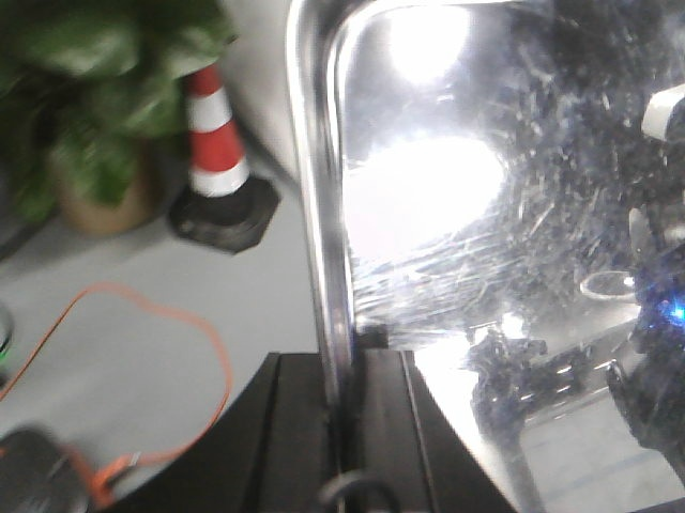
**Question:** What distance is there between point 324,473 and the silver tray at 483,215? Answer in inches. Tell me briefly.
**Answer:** Roughly 4.2 inches in a straight line.

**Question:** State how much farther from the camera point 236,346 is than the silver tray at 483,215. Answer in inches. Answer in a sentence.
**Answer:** It's 34.7 inches farther away.

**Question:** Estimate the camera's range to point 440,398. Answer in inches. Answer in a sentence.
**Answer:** I'd say 6.8 inches.

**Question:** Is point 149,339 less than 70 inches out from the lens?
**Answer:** Yes

